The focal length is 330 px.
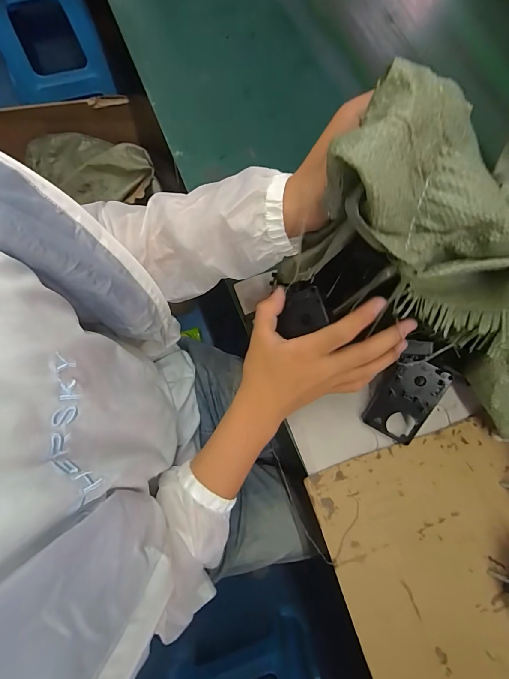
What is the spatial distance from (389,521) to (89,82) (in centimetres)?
170.0

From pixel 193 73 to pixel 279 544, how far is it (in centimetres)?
80.6

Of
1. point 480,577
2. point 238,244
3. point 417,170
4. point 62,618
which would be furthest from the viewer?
point 480,577

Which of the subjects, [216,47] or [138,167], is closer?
[216,47]

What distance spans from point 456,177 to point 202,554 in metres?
0.394

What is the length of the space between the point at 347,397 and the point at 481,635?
291 millimetres

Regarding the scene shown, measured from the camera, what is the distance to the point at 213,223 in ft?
1.008

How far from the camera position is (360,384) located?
0.352 meters

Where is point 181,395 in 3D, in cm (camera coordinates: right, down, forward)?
(-10.6, 8.1, 48.2)

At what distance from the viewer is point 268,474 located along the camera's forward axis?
0.571 metres

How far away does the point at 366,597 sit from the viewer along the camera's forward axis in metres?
0.368

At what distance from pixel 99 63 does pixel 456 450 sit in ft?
5.369

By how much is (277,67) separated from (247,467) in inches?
26.02

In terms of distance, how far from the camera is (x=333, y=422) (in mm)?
416

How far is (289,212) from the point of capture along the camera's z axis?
0.296 metres

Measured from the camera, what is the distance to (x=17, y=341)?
0.202 m

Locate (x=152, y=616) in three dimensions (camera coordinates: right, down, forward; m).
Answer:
(-0.062, 0.170, 0.206)

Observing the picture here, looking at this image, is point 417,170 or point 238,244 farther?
point 238,244

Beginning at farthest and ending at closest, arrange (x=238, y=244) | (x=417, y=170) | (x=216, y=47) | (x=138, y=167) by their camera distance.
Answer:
(x=138, y=167) → (x=216, y=47) → (x=238, y=244) → (x=417, y=170)

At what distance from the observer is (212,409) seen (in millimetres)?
518

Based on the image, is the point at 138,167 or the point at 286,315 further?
the point at 138,167

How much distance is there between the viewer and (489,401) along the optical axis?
375 mm

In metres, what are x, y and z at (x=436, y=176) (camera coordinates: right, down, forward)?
(0.128, -0.115, 0.237)
